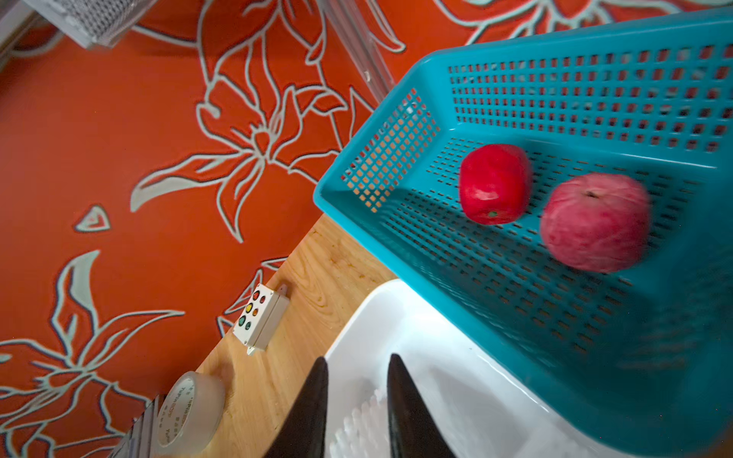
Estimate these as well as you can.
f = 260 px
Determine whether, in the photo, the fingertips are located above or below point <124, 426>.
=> above
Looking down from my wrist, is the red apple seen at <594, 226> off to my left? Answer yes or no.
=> no
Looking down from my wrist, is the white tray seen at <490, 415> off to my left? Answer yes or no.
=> no
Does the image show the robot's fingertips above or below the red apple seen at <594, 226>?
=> below
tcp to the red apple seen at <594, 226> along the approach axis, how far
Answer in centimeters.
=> 10.2cm
